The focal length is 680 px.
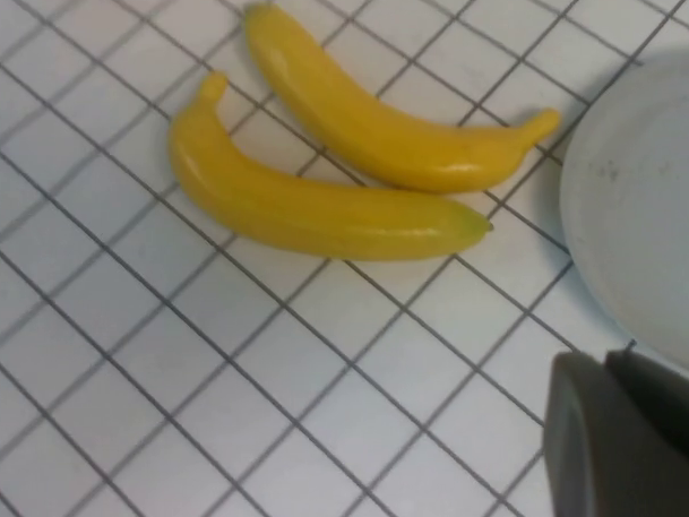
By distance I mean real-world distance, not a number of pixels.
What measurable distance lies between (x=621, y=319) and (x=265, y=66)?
0.228 m

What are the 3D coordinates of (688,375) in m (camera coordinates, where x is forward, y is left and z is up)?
(0.335, -0.167, -0.057)

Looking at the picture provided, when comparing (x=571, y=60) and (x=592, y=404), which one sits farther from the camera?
(x=571, y=60)

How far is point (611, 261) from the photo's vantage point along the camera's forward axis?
13.92 inches

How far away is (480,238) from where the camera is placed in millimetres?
348

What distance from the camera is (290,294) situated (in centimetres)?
35.6

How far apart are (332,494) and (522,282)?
0.468 feet

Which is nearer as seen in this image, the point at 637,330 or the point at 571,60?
the point at 637,330

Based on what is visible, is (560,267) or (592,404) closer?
(592,404)

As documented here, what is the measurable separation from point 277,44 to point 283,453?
213 millimetres

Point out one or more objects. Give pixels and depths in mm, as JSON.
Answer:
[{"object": "bananas", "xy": [312, 200], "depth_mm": 337}, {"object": "plate", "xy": [651, 218], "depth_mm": 360}]

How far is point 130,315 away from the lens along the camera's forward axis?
35.5 centimetres

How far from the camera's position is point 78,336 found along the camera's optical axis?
1.158 feet

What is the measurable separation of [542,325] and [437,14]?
0.196m

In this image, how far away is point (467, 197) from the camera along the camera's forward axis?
1.217 feet

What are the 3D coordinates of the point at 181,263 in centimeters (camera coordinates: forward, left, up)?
(36.4, 8.6, -0.2)

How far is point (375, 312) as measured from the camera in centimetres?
35.1

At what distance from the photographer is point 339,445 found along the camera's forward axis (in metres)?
0.331
